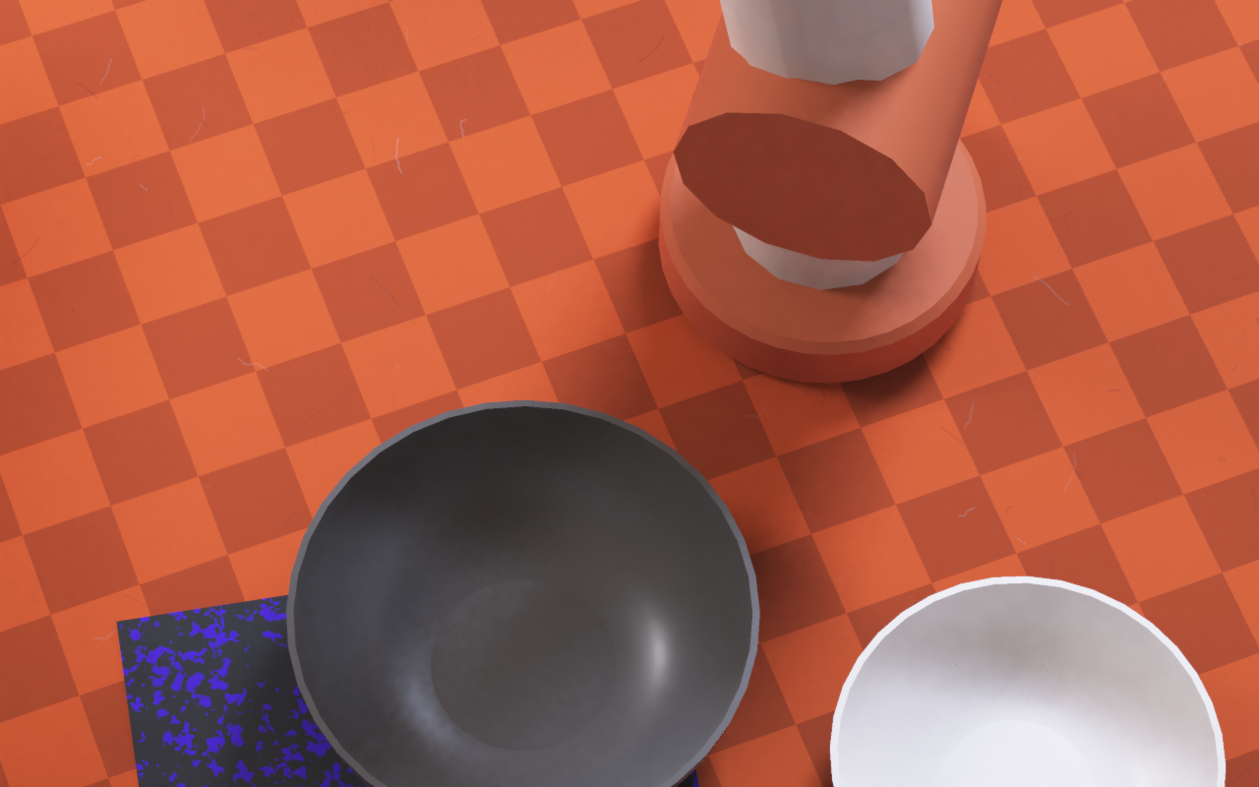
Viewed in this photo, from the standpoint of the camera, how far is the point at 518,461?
1.744 metres

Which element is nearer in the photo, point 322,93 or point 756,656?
point 756,656

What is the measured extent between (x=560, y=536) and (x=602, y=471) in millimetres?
35

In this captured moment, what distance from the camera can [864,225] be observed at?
1681 mm

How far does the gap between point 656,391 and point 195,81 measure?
26.0 centimetres

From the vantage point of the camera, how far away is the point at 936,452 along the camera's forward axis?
178.4cm

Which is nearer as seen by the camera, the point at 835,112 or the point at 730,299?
the point at 835,112

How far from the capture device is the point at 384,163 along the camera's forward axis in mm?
1843

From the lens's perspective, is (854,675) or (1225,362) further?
(1225,362)

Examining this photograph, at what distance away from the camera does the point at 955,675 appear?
67.88 inches

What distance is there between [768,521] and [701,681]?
0.092m

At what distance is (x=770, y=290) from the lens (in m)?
1.778

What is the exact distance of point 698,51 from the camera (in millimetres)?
1873

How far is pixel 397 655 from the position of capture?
1728 millimetres

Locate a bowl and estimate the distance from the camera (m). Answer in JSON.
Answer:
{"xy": [522, 605], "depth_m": 1.742}

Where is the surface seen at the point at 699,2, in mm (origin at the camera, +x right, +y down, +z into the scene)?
(32, -180, 1884)

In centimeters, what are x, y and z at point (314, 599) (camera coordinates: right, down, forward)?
(-13.1, 8.6, 170.4)

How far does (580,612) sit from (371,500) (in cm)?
10.1
